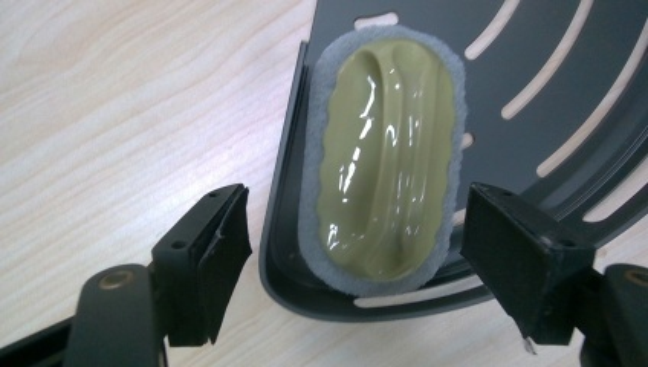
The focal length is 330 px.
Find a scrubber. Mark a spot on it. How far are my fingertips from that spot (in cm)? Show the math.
Where the fingertips would meet: at (352, 205), depth ~ 11.4 cm
Scrubber: at (385, 97), depth ~ 14.4 cm
Ahead = object depth - fingertip depth = 14.4 - 11.4 = 3.0 cm
Right of the fingertips ~ 1.7 cm
Down from the fingertips ~ -4.5 cm
Total distance = sqrt(ahead**2 + right**2 + down**2) = sqrt(3.0**2 + 1.7**2 + (-4.5)**2) = 5.7 cm
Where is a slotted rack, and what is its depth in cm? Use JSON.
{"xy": [515, 141], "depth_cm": 19.3}
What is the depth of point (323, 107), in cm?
16.3
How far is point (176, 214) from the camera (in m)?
0.19
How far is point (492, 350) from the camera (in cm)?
20.0
